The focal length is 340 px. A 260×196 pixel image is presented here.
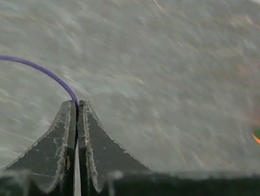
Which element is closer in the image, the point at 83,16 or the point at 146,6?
the point at 83,16

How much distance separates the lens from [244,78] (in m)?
0.466

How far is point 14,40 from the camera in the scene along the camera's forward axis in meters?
0.411

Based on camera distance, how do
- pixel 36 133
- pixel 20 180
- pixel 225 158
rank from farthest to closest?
pixel 225 158, pixel 36 133, pixel 20 180

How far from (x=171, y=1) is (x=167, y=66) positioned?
0.116 meters

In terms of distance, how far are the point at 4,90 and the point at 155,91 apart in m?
0.180

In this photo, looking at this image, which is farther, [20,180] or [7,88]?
[7,88]

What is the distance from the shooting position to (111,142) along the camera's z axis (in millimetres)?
101

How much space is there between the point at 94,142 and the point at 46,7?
15.17 inches

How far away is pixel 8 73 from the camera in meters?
0.389

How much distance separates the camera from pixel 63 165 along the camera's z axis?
8.3 cm

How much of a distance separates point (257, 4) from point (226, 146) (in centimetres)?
24.9

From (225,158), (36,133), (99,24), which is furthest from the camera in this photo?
(99,24)

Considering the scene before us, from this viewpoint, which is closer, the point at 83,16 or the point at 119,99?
the point at 119,99

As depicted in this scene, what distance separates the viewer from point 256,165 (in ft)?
1.355

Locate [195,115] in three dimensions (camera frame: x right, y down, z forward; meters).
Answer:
(0.076, 0.020, 0.423)

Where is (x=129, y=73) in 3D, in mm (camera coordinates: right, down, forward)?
(-2, -31, 428)

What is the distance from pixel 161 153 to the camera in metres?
0.391

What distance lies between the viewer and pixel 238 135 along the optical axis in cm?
42.5

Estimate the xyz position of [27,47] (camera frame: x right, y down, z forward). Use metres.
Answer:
(-0.128, -0.063, 0.411)

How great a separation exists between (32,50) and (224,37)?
266 millimetres

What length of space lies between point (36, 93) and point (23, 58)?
0.167 feet

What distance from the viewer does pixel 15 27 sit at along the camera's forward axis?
16.54 inches
